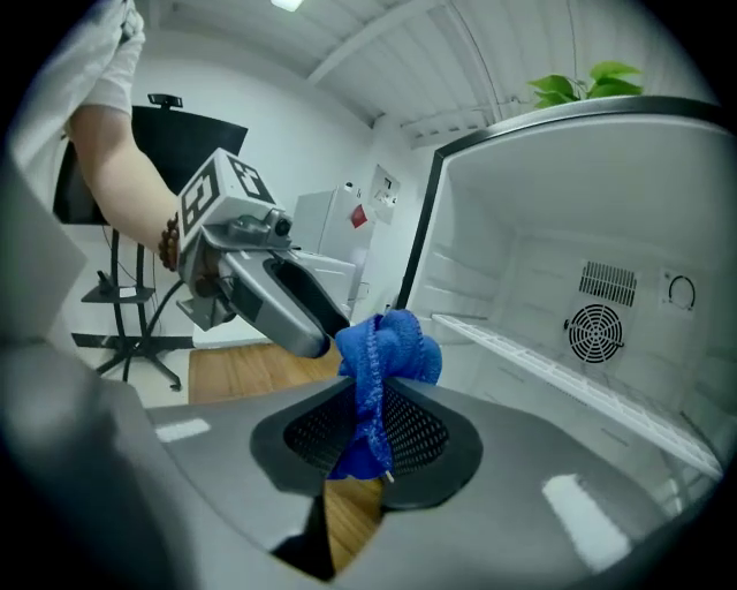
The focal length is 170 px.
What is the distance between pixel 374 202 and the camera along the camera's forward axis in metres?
1.93

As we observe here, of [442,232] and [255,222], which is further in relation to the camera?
[442,232]

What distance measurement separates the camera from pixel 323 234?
46.59 inches

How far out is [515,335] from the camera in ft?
0.75

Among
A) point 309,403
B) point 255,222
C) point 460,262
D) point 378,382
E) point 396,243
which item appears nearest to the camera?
point 309,403

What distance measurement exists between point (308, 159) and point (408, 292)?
1.82 meters

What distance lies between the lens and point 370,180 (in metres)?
1.84

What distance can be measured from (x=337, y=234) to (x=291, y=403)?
129.3 cm

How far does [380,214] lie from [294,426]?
2.23 metres

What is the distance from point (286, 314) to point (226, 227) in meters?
0.09

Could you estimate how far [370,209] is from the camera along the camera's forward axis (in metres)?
1.41

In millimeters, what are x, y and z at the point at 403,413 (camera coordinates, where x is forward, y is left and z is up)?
(78, -16, -63)

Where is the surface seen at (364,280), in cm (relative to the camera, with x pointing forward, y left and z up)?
(216.0, 9.3, 13.0)

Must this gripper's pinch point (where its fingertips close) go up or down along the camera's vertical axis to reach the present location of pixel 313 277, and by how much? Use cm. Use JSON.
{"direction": "up", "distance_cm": 6.7}

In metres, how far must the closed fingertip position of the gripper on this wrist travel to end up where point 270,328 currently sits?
0.07

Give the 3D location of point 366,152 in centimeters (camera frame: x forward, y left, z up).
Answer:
(170.3, 6.0, 159.8)

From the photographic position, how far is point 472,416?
0.185 ft

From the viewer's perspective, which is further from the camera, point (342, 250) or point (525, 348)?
point (342, 250)

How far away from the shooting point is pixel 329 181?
62.13 inches

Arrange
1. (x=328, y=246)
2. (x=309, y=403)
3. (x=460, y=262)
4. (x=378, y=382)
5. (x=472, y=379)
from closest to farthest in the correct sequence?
(x=309, y=403) < (x=378, y=382) < (x=460, y=262) < (x=472, y=379) < (x=328, y=246)

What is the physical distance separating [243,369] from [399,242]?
233.9 centimetres

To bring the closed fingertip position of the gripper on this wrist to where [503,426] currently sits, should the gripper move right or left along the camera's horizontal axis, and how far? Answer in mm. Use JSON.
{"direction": "right", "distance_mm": 56}

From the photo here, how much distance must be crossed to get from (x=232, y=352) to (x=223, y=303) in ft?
1.36

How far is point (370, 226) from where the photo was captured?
147.4cm

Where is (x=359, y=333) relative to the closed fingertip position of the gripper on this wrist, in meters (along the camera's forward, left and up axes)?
(0.003, 0.001, 0.026)

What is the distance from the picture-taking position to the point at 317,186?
1516 mm

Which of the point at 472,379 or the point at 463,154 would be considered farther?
the point at 472,379
